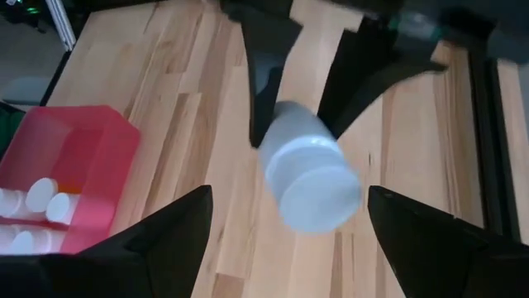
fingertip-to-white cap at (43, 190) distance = 40.0 cm.
